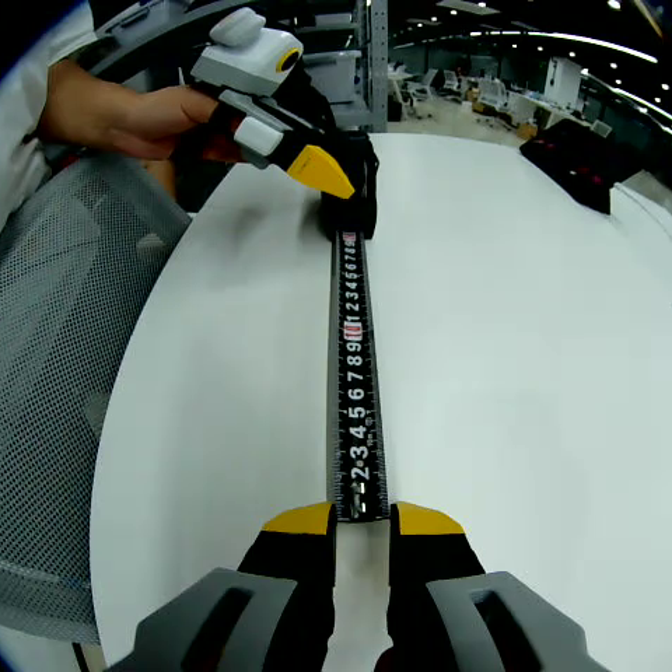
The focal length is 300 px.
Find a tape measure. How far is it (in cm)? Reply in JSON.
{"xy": [357, 482], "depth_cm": 11.7}
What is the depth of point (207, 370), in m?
0.170
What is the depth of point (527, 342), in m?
0.178
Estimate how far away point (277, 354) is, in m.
0.175
